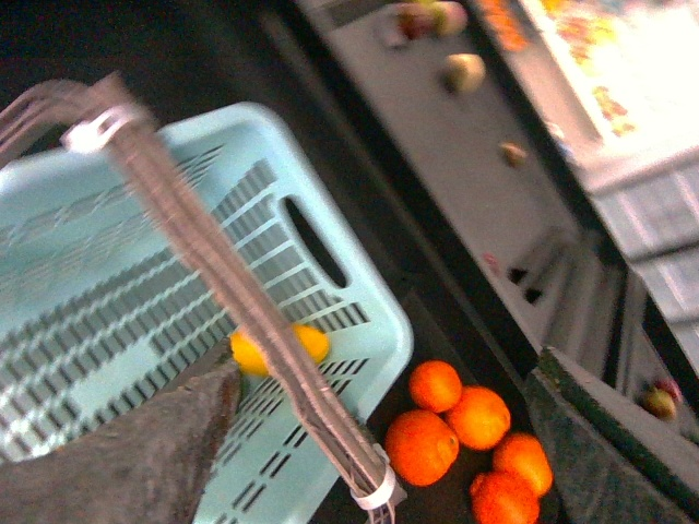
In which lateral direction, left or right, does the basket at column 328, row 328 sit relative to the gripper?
Left.

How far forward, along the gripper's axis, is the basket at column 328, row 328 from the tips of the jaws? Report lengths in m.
Around 0.318 metres.

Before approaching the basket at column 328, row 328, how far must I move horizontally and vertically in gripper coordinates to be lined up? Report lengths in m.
Left 0.032 metres / down 0.238 metres.

